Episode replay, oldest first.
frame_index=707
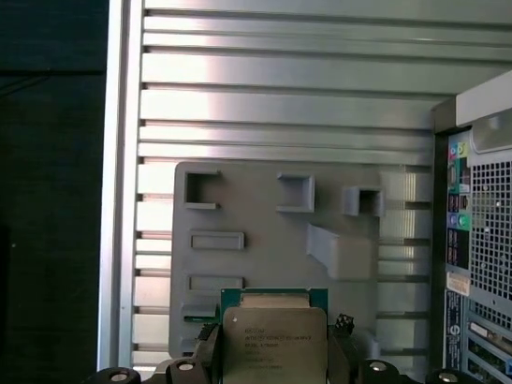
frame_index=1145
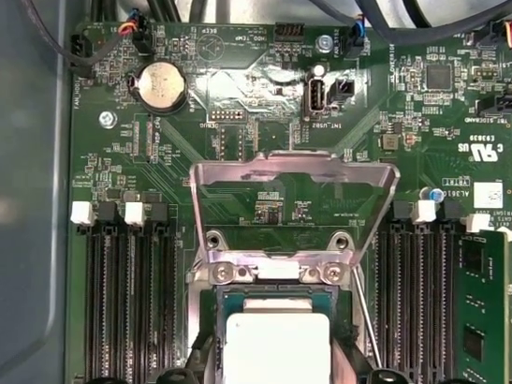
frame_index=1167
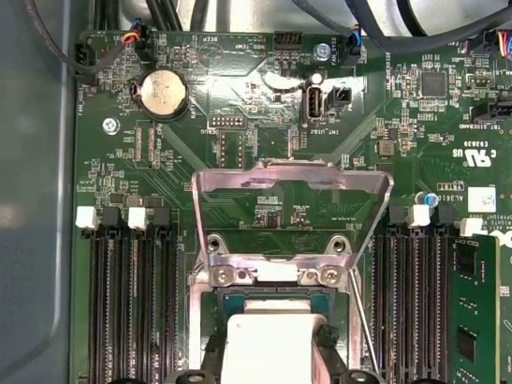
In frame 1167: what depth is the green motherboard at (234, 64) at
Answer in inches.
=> Around 6.6 in.
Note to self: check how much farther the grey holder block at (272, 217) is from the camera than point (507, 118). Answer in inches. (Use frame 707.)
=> Around 3.5 in.
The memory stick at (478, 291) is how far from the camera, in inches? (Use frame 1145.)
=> Around 5.7 in.
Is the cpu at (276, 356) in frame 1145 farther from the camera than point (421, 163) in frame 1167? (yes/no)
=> No.
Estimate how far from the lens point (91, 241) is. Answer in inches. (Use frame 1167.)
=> Around 6.3 in.
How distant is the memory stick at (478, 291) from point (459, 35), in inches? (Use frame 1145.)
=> Around 4.4 in.
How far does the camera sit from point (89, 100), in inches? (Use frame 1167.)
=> Around 6.5 in.
